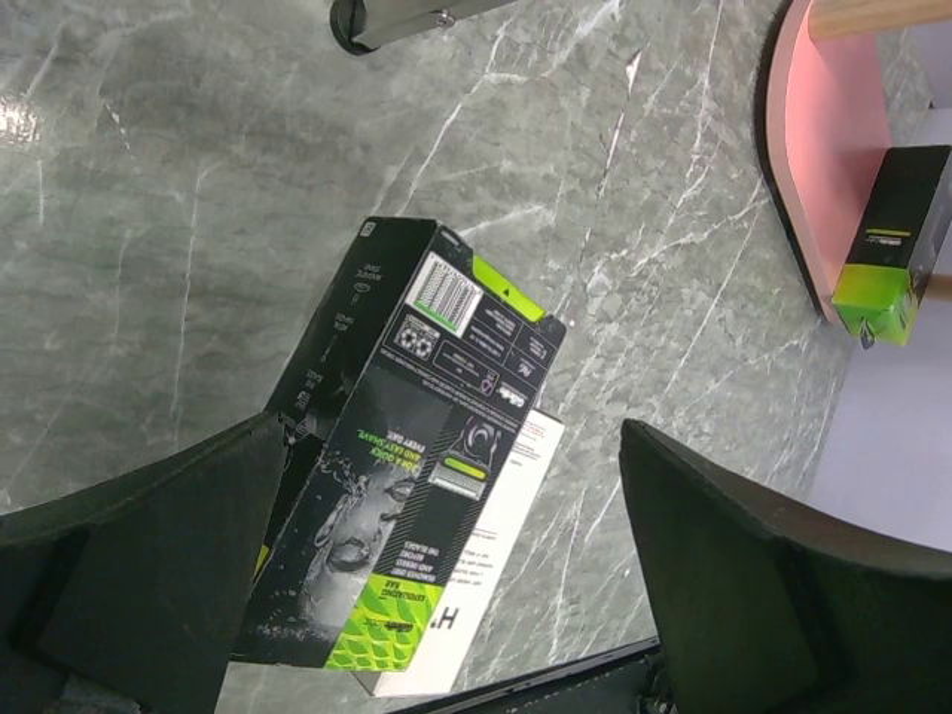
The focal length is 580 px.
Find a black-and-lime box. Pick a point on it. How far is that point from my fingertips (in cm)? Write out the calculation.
Where the fingertips would meet: pixel (450, 430), depth ≈ 14.9 cm
Black-and-lime box: pixel (405, 397), depth ≈ 23.1 cm
Forward = object depth − fingertip depth = 23.1 − 14.9 = 8.2 cm
Right of the fingertips ≈ -2.1 cm
Down from the fingertips ≈ -0.3 cm
Distance = √(forward² + right² + down²) = √(8.2² + (-2.1)² + (-0.3)²) = 8.5 cm
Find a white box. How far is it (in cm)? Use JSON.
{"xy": [432, 673], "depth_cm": 31.0}
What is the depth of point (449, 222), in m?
0.295
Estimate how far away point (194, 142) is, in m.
0.212
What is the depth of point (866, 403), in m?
0.792
